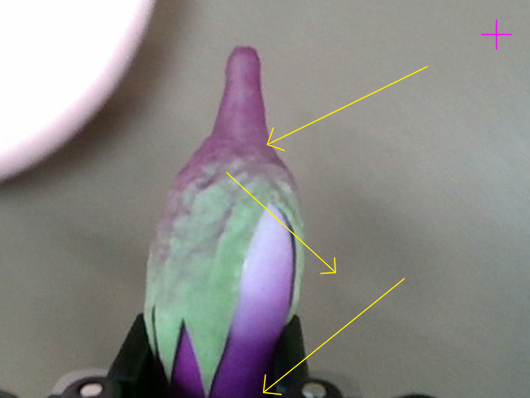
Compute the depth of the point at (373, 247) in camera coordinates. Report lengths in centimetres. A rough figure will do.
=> 23 cm
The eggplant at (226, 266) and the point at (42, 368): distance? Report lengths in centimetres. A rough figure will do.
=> 16 cm
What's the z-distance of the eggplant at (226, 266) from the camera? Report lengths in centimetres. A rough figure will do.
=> 12 cm
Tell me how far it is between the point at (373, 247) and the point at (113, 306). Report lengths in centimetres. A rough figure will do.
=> 11 cm
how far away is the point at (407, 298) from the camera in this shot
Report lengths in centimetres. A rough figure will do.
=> 23 cm
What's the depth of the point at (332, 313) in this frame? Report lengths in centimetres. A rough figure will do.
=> 24 cm
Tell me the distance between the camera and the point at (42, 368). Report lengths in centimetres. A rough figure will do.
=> 25 cm
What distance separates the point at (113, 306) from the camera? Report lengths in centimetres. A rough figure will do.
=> 24 cm
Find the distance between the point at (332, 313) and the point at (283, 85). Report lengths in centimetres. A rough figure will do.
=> 10 cm
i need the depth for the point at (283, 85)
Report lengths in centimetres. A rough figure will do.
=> 22 cm
